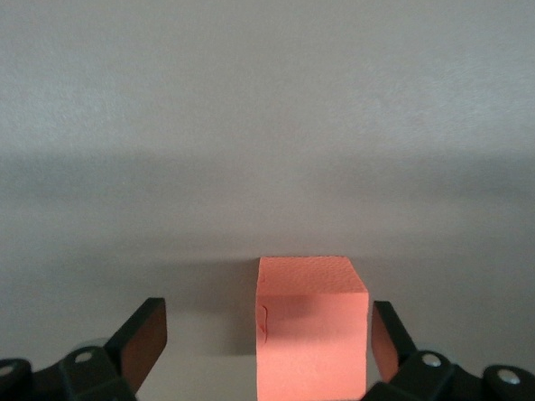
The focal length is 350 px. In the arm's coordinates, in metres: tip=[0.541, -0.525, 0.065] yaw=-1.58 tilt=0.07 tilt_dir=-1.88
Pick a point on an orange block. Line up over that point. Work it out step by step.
Orange block: at (311, 324)
Going straight down, the gripper lands at: (269, 308)
Offset right in the picture ≈ 0.022 m
Offset up in the picture ≈ -0.010 m
Picture right, in the arm's axes = (cos(yaw), sin(yaw)) = (cos(-1.58), sin(-1.58)) = (-0.009, -1.000)
Picture up, in the arm's axes = (-sin(yaw), cos(yaw)) = (1.000, -0.009)
Move = offset right × picture right + offset up × picture up = 0.022 × (-0.009, -1.000) + (-0.010) × (1.000, -0.009) = (-0.010, -0.022) m
Target = tip + move = (0.541, -0.525) + (-0.010, -0.022) = (0.531, -0.547) m
Distance to move = √((-0.010)² + (-0.022)²) = 0.024 m
Lined up before moving (within 0.02 m)? 0.024 ≥ 0.02, so no
